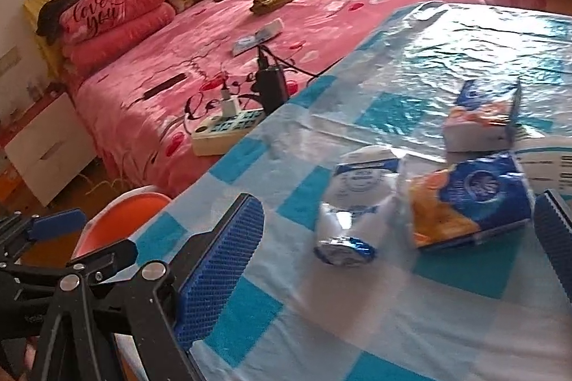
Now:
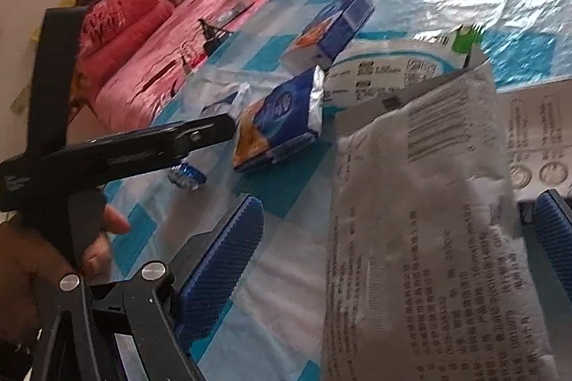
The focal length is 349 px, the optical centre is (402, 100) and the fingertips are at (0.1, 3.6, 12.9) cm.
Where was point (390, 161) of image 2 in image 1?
out of view
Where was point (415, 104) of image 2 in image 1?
out of view
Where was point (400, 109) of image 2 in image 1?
out of view
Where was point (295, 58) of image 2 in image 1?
[463, 134]
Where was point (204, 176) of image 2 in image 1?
[373, 253]
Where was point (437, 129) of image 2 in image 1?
out of view
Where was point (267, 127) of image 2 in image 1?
[469, 207]
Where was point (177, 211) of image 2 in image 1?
[320, 288]
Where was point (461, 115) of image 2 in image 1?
out of view
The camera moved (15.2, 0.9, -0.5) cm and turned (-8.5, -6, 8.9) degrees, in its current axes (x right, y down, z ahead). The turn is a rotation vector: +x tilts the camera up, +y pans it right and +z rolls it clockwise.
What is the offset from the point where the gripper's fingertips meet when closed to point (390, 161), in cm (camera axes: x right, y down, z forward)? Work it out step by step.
Same point in image 1: out of view, so can't triangulate
Depth ≈ 12.9 cm
Right of the camera = (x − centre x) × depth / focal length = (390 − 402) × 12.9 / 349 = -0.4 cm
Down from the camera = (y − centre y) × depth / focal length = (161 − 100) × 12.9 / 349 = 2.3 cm
From the fingertips = (right, down, depth) − fingertips = (-0.4, 2.3, 12.9) − (0.1, 3.6, 12.9) = (-0.5, -1.3, 0.0) cm
Between the fingers? maybe
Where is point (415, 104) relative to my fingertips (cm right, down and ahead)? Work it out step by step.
Same point in image 1: out of view, so can't triangulate
Depth ≈ 13.7 cm
Right of the camera = (x − centre x) × depth / focal length = (415 − 402) × 13.7 / 349 = 0.5 cm
Down from the camera = (y − centre y) × depth / focal length = (104 − 100) × 13.7 / 349 = 0.2 cm
From the fingertips = (right, down, depth) − fingertips = (0.5, 0.2, 13.7) − (0.1, 3.6, 12.9) = (0.4, -3.4, 0.8) cm
Between the fingers? no
